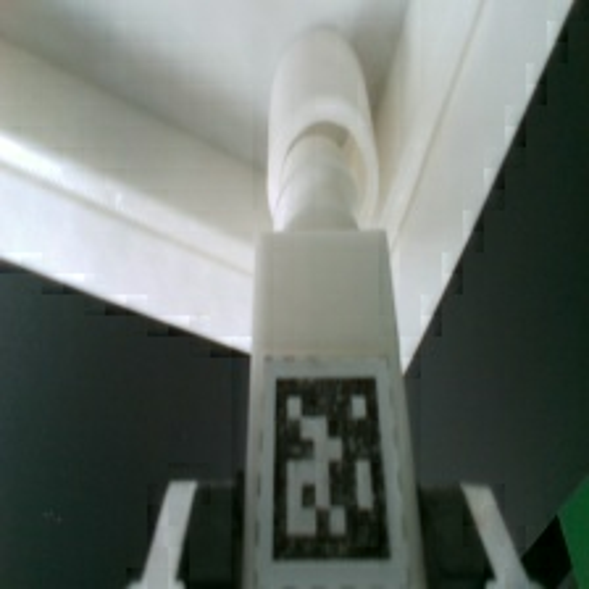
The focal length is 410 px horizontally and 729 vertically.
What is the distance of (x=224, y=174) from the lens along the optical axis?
13.6cm

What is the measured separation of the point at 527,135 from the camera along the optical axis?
0.486 feet

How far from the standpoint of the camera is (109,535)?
0.807 feet

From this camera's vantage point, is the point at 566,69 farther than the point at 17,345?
No

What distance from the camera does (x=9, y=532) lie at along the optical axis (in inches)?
9.61

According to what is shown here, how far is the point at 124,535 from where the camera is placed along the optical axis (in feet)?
0.81

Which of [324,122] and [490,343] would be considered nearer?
[324,122]

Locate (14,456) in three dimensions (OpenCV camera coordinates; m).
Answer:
(-0.147, 0.048, 0.215)

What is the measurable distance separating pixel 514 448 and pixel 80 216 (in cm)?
21.2

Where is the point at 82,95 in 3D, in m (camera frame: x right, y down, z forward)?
(-0.066, -0.034, 0.128)

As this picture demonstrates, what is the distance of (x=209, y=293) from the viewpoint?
0.13 meters

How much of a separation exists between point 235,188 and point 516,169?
0.337ft

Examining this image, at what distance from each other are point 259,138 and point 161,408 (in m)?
0.10

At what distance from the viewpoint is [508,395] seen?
0.20 metres

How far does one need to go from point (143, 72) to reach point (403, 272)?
0.294ft

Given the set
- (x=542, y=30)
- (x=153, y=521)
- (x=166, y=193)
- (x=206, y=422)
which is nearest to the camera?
(x=542, y=30)

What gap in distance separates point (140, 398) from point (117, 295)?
0.237 feet

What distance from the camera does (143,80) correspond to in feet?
0.43

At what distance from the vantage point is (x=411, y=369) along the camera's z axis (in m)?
0.20

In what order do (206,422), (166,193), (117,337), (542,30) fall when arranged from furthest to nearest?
(206,422), (117,337), (166,193), (542,30)

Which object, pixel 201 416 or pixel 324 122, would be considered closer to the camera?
pixel 324 122

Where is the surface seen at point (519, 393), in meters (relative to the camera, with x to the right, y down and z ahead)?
(0.108, 0.028, 0.204)

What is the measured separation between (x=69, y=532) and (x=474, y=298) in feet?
0.77
